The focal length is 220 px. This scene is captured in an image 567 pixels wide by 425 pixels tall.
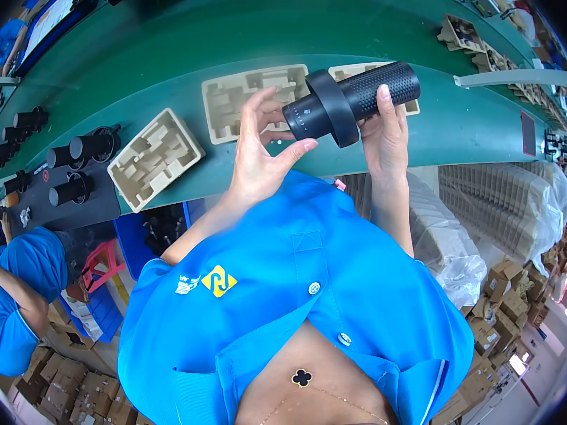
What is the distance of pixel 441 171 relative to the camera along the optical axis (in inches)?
53.25

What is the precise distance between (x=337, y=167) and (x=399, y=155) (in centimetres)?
35.0

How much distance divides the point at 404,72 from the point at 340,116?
0.107 meters

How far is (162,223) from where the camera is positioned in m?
1.232

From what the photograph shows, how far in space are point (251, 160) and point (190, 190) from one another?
1.317ft

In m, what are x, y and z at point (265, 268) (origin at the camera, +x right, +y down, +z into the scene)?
(-0.015, 0.047, 0.179)

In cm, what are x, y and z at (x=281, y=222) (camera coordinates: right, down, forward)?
(-0.2, 1.0, 21.1)

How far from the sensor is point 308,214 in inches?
8.77

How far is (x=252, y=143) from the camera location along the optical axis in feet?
0.738

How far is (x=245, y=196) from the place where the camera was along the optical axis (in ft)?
0.808

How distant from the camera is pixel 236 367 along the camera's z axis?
4.03 inches

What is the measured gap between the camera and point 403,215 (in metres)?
0.282

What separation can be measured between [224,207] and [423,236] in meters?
0.555

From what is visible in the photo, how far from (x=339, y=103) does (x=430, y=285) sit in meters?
0.211

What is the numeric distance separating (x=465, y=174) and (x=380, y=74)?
1.476 m

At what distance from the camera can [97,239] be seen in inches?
28.84

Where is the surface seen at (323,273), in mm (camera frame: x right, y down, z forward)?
(33, 50, 171)

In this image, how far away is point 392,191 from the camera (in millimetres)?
266
